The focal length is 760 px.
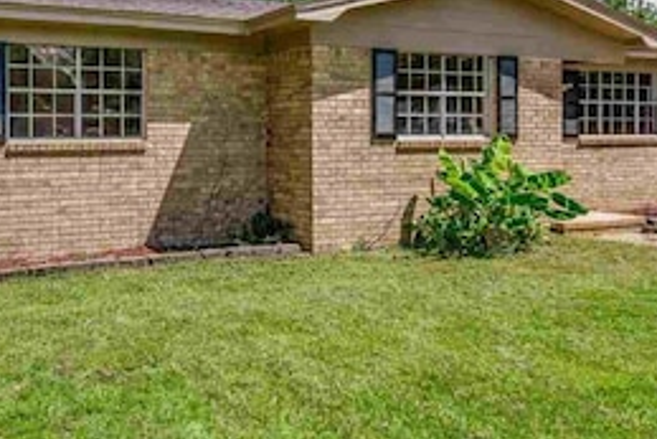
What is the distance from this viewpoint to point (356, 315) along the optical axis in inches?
246

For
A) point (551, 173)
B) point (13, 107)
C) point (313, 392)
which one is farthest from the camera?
point (551, 173)

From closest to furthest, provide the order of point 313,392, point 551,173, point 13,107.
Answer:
point 313,392 → point 13,107 → point 551,173

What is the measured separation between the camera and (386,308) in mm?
6497

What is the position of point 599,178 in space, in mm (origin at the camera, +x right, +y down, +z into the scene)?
(4219, -685, 12127)

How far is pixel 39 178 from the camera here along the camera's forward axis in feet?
27.4

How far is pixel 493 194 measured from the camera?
926 centimetres

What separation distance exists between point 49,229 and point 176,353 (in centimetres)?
398

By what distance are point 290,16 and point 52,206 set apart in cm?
344

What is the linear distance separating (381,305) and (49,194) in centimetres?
416

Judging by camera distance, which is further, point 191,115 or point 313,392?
point 191,115

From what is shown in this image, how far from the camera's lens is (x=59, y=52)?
27.7 ft

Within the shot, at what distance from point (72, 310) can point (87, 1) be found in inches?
156

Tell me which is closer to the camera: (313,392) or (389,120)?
(313,392)

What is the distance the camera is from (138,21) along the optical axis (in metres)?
8.40

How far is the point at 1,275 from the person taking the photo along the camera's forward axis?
24.5 feet

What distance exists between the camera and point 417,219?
9.78m

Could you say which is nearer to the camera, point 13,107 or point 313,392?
point 313,392

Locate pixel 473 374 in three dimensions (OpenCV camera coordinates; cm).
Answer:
(87, 92, 484)

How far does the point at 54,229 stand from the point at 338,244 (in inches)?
130

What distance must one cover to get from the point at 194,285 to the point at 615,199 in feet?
25.3

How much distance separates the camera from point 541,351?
17.4 ft

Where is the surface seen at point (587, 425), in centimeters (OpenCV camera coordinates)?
(130, 101, 407)
